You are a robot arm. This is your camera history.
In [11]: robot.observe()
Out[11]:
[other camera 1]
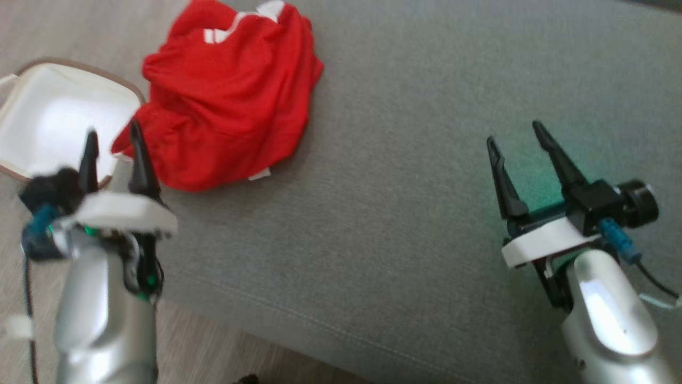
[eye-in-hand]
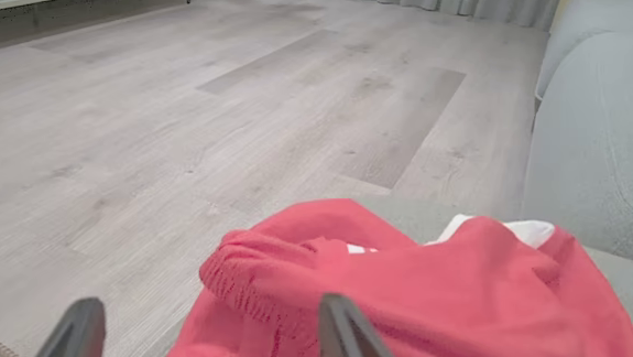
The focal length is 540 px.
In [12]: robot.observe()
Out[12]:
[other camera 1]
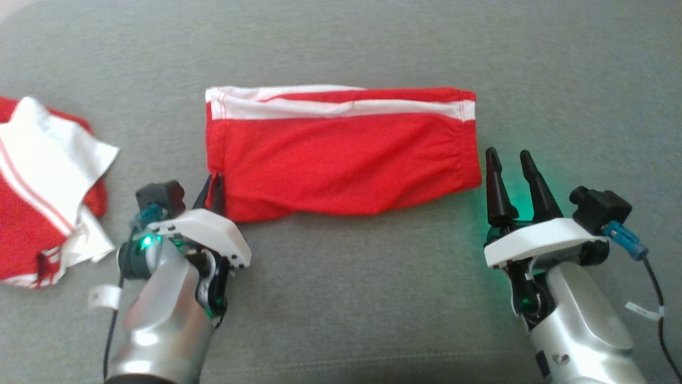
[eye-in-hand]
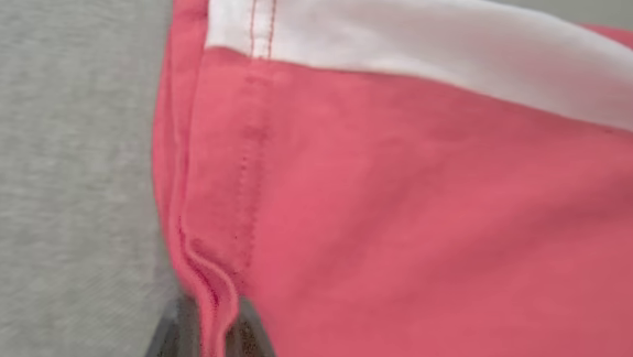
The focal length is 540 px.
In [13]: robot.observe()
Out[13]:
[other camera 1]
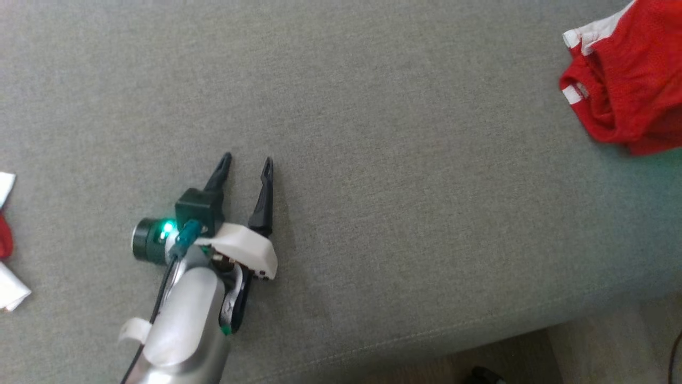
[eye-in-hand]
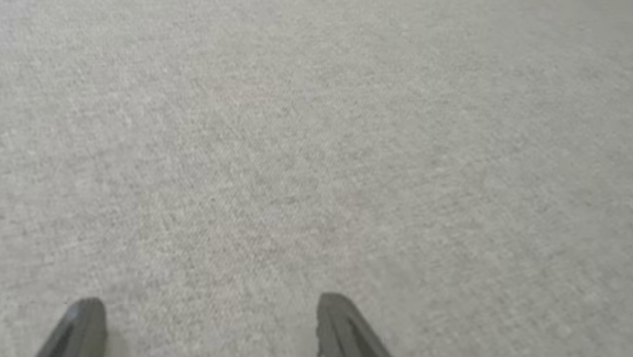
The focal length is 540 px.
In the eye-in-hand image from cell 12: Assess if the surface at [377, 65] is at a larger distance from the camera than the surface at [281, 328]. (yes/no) Yes.
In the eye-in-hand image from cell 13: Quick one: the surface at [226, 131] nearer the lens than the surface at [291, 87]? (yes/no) Yes.
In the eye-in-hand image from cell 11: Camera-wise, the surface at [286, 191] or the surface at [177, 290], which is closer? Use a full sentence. The nearer to the camera, of the surface at [286, 191] and the surface at [177, 290], is the surface at [177, 290].
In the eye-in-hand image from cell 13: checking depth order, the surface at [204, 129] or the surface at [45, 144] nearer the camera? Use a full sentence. Between the surface at [204, 129] and the surface at [45, 144], the one closer to the camera is the surface at [45, 144].
